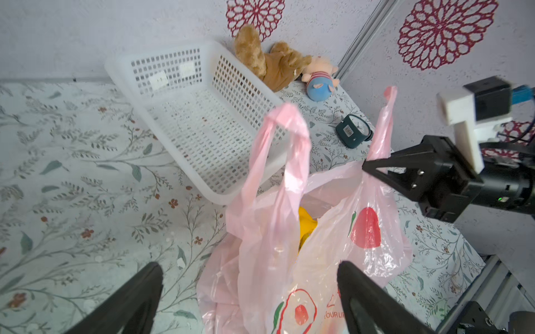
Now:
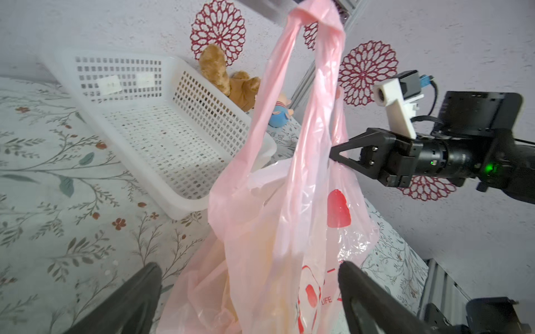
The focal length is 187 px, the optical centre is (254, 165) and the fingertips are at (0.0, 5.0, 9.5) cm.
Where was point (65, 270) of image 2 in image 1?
[141, 236]
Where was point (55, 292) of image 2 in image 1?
[137, 250]
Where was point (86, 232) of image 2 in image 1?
[152, 209]
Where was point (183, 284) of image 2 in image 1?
[217, 256]
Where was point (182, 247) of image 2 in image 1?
[219, 224]
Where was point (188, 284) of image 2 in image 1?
[221, 257]
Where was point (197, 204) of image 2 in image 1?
[227, 199]
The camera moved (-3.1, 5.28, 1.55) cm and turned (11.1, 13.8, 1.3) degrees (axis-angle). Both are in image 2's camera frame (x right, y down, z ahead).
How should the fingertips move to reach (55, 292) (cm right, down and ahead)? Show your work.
Same point in image 1: (137, 250)
Lens distortion: small
With the camera's turn undone = (137, 250) rotated by (-11.1, -13.8, -1.3) degrees = (40, 331)
Parallax in y = 331 - 292 = 39 px
Pixels from centre = 331 - 165 = 166 px
Depth = (focal length × move down - pixels from centre × move ahead) / parallax = (187 × 5.28 - 166 × 1.55) / 39 = (987.36 - 257.3) / 39 = 730.06 / 39 = 18.7 cm
Right of the camera ≈ -20.0 cm
Down from the camera ≈ 12.1 cm
Offset = (right, down, depth) - fingertips = (-20.0, 12.1, 18.7) - (0.0, 5.0, 9.5) = (-20.0, 7.1, 9.2) cm
Between the fingers? no
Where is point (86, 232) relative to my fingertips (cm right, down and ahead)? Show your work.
Same point in image 1: (152, 209)
Lens distortion: small
With the camera's turn undone = (152, 209) rotated by (-11.1, -13.8, -1.3) degrees = (73, 267)
Parallax in y = 267 - 232 = 35 px
Pixels from centre = 267 - 165 = 102 px
Depth = (focal length × move down - pixels from centre × move ahead) / parallax = (187 × 5.28 - 102 × 1.55) / 35 = (987.36 - 158.1) / 35 = 829.26 / 35 = 23.7 cm
Right of the camera ≈ -21.3 cm
Down from the camera ≈ 8.0 cm
Offset = (right, down, depth) - fingertips = (-21.3, 8.0, 23.7) - (0.0, 5.0, 9.5) = (-21.3, 3.0, 14.2) cm
Between the fingers? no
